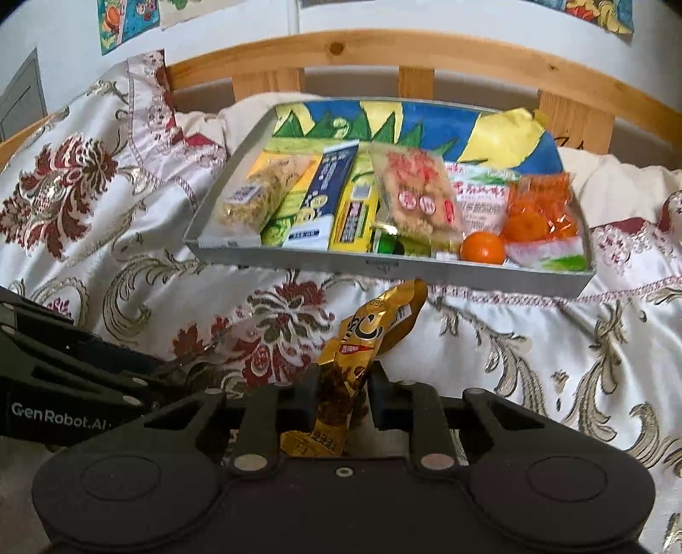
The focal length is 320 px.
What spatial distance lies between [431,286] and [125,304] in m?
0.257

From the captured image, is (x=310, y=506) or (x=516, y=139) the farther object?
(x=516, y=139)

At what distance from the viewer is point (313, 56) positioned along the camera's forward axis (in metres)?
0.344

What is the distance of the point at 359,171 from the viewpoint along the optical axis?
31.6 cm

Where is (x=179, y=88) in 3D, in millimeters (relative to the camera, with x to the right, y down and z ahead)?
(-290, -362, 417)

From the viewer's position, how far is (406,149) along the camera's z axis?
25.7cm

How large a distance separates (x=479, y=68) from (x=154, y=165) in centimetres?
41.8

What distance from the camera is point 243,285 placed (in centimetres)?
24.9

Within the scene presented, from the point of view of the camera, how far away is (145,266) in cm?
25.4

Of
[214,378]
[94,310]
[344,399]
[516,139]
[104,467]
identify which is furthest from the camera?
[516,139]

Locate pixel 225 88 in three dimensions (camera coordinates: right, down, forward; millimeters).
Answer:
(-192, -332, 409)

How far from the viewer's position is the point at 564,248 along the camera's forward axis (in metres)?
0.190

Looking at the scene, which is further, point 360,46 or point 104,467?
point 360,46

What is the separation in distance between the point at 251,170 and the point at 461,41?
1.000ft

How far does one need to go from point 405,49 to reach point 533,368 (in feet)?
1.245

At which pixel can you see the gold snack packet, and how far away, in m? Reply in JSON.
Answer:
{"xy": [347, 366], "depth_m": 0.133}

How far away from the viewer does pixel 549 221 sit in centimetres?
19.5

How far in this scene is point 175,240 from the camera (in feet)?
0.945
